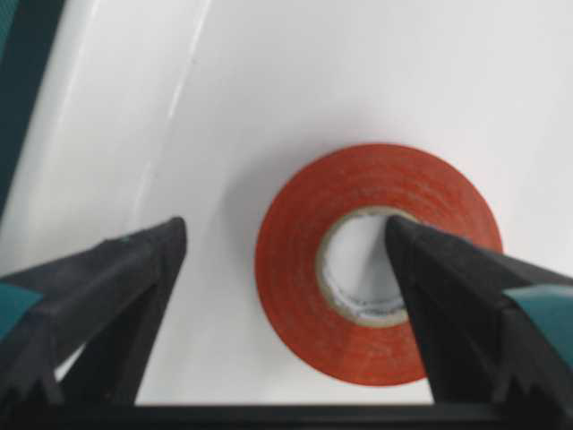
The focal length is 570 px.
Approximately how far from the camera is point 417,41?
0.604 feet

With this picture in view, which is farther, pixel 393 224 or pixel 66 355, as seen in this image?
pixel 393 224

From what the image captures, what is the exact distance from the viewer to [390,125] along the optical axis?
7.38 inches

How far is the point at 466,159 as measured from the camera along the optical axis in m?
0.19

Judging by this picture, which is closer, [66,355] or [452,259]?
[66,355]

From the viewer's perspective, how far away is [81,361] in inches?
5.12

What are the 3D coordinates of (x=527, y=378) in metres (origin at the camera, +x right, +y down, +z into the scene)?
(0.038, 0.026, 0.088)

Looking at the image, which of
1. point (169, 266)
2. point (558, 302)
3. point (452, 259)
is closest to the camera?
point (558, 302)

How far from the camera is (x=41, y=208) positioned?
0.16 meters

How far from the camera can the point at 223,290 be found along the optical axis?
7.76 inches

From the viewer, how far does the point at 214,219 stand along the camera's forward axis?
0.20 m

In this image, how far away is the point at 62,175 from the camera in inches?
6.43

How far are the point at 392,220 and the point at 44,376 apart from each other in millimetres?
100

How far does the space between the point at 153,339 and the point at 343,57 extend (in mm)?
107

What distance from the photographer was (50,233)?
0.17 metres

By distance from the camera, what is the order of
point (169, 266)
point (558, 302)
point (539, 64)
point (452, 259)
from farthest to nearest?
point (539, 64), point (169, 266), point (452, 259), point (558, 302)

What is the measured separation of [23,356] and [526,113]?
0.536 feet

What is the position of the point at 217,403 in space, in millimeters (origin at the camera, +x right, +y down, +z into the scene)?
(-22, 69, 202)

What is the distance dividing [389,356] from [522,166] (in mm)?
77

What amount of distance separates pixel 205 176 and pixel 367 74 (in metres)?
0.06

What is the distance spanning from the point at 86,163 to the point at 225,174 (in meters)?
0.05

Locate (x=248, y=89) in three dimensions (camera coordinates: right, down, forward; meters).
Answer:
(-0.010, -0.040, 0.189)
